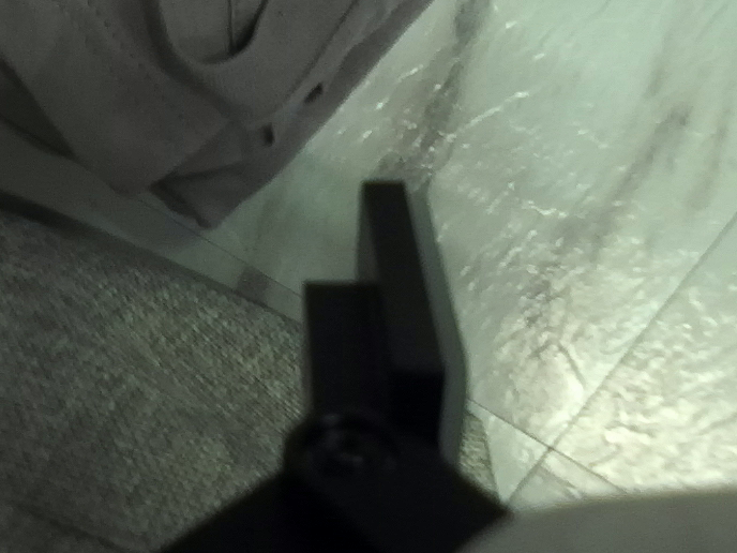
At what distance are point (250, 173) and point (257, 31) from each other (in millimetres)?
50

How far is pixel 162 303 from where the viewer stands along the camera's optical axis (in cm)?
27.0

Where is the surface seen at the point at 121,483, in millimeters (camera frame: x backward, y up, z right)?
(-218, -40, -47)

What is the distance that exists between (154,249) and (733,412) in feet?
0.504

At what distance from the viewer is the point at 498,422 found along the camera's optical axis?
31.0 centimetres

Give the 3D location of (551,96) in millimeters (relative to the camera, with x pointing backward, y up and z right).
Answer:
(-277, 43, 43)

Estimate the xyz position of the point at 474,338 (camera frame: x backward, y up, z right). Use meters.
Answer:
(-0.302, -0.016, 0.027)

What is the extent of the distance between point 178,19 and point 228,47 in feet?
0.041

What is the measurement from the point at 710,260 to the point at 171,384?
0.440ft

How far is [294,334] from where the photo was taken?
289 millimetres

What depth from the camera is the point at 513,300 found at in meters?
0.297

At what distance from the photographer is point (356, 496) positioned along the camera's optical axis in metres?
0.097

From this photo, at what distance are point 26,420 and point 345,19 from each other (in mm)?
108

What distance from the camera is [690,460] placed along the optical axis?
30.8cm

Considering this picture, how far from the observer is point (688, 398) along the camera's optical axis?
0.302m

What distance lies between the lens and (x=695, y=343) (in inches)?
11.67

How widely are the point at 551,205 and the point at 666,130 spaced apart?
3.2 centimetres

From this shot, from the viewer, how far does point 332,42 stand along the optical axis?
25.0 cm

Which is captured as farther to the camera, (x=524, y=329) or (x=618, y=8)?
(x=524, y=329)
